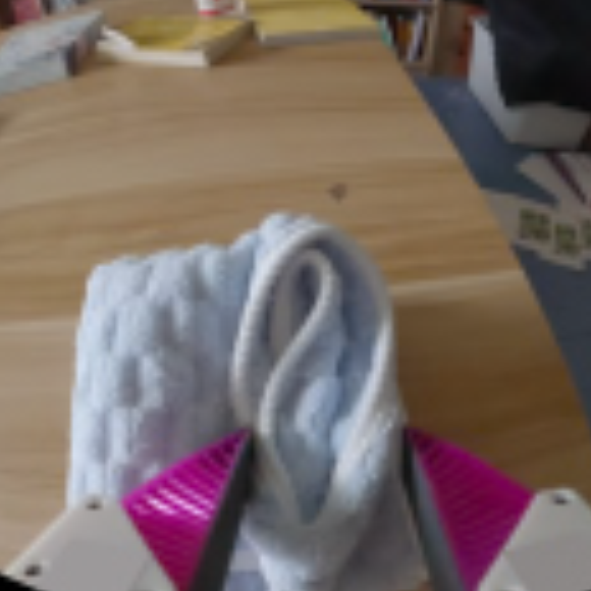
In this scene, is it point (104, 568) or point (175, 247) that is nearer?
point (104, 568)

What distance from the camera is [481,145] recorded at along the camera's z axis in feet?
5.232

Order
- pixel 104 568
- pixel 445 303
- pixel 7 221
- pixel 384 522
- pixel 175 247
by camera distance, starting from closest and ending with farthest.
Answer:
1. pixel 104 568
2. pixel 384 522
3. pixel 445 303
4. pixel 175 247
5. pixel 7 221

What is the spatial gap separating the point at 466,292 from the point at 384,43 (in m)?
0.458

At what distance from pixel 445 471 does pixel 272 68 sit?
529 mm

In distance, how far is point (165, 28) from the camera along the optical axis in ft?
1.929

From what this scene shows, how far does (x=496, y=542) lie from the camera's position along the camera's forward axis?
82 mm

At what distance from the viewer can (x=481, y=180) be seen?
4.792ft

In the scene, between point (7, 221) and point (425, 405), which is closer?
point (425, 405)

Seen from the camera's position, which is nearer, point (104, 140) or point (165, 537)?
point (165, 537)

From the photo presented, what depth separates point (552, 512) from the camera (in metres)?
0.087

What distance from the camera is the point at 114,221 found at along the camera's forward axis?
0.357 metres

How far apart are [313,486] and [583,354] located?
3.864ft

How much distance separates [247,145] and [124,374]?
29.2 cm

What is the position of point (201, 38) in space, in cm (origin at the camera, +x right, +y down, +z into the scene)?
(-13.7, -35.8, 54.3)

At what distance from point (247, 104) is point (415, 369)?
34.7 cm

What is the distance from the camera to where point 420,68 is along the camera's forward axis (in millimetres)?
1925

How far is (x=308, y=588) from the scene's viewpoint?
158mm

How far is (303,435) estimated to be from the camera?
0.172m

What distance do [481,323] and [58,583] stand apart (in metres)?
0.285

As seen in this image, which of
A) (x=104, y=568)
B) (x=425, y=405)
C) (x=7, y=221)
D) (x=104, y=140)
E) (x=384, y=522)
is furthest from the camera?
(x=104, y=140)

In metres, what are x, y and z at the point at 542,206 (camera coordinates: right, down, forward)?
(0.871, -0.305, 1.381)

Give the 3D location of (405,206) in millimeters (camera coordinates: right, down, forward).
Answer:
(91, -73, 357)
